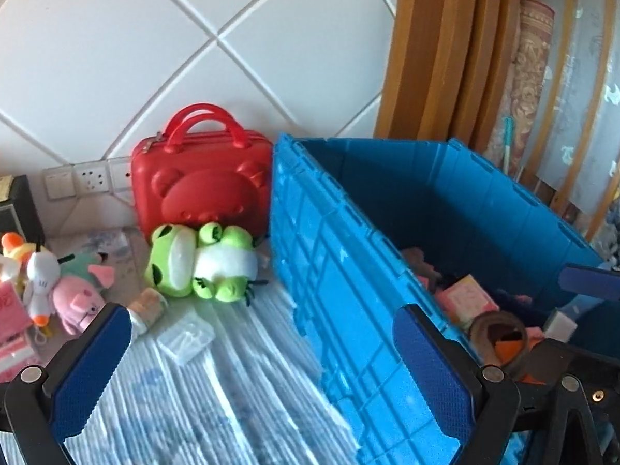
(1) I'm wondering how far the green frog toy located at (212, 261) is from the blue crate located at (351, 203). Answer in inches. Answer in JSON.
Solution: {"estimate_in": 12.4}
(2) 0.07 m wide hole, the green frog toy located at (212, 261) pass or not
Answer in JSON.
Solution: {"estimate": false}
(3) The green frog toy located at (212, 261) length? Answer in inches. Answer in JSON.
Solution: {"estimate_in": 7.9}
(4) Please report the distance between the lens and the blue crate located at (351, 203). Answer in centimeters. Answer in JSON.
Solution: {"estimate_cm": 33.0}
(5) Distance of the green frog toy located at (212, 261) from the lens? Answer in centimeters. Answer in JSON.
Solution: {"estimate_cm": 56.4}
